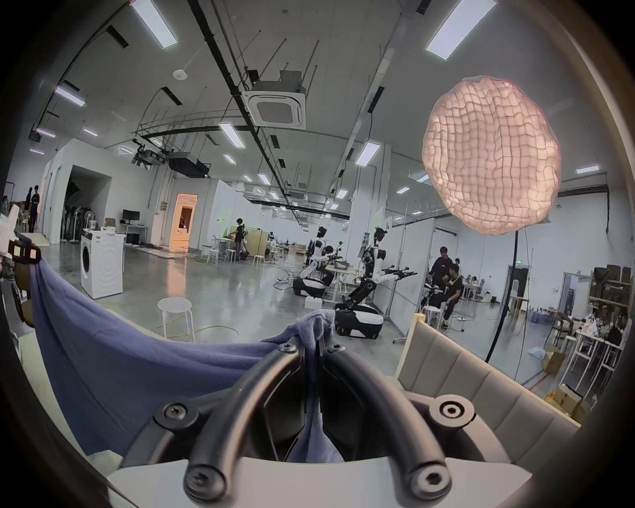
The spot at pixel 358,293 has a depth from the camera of 2.50 m.
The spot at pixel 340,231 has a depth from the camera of 7.06 m.
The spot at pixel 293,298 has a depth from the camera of 3.71 m.
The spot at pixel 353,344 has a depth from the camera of 2.18 m.
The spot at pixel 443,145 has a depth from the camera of 0.78 m.
